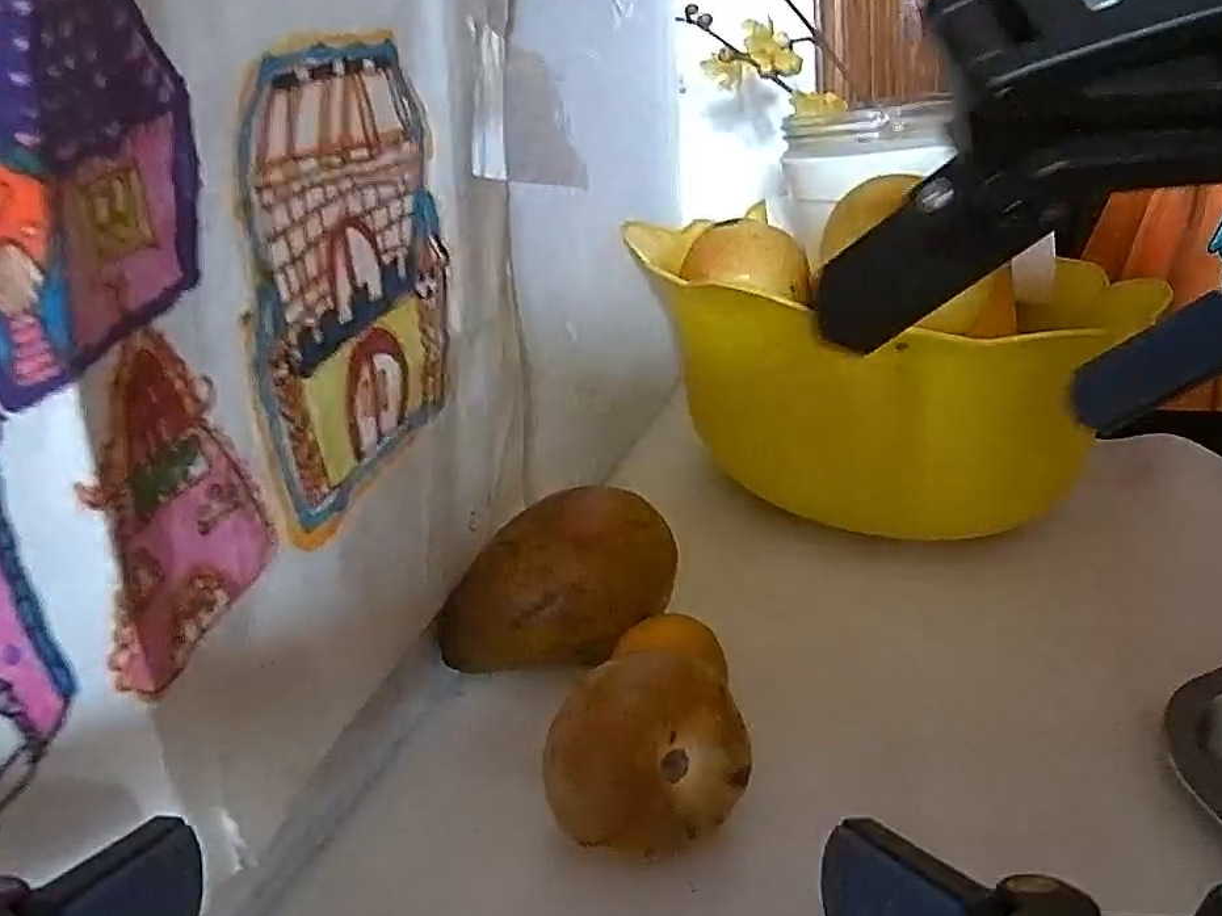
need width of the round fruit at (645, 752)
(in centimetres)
4.8 cm.
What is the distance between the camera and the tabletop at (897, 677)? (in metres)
0.279 m.
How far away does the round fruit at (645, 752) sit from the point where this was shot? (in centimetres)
21.0 cm.
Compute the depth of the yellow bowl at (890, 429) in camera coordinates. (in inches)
11.7 in.
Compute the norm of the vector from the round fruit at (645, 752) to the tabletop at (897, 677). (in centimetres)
11.2 cm.
